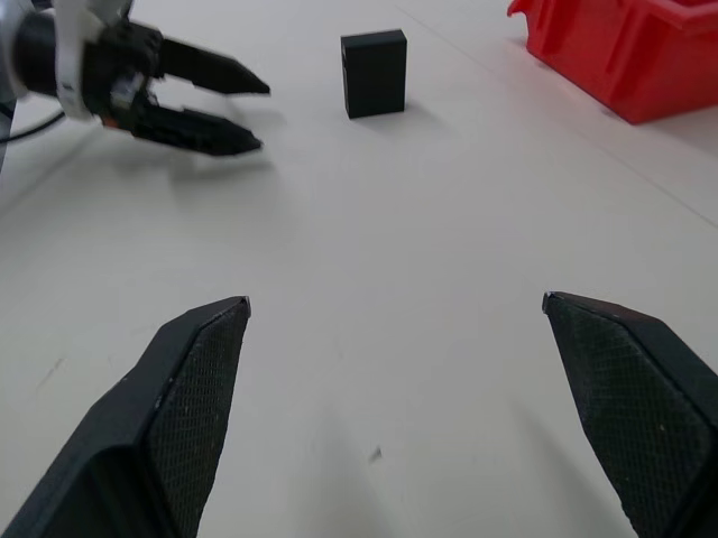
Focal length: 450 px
How wide should I open the fingers to get around the box in inches? Tell me briefly.
Answer:
The box is roughly 1.8 inches across.
